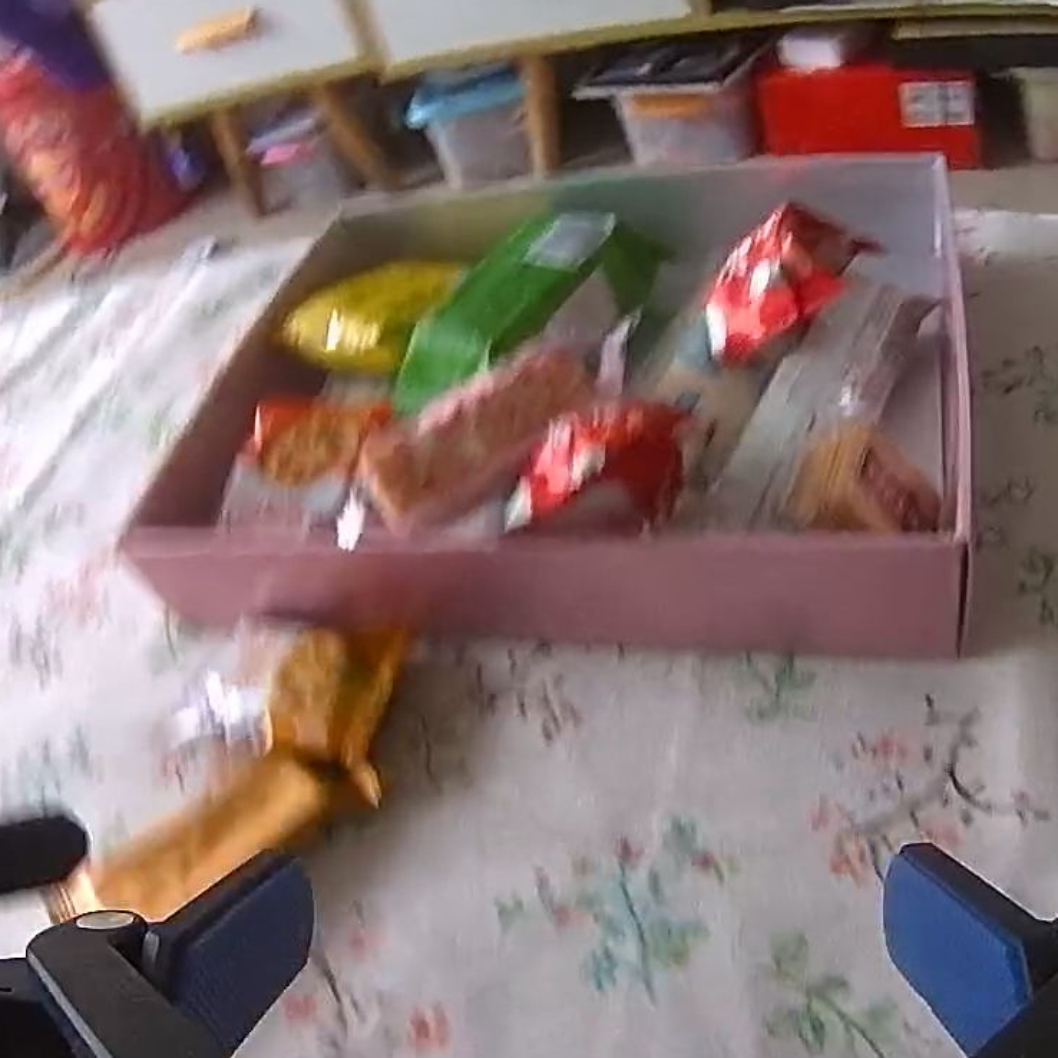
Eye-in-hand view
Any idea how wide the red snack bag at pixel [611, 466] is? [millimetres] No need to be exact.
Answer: 40 millimeters
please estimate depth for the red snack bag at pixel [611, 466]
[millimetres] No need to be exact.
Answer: 265 millimeters
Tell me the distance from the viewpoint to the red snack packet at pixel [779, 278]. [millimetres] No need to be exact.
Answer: 314 millimeters
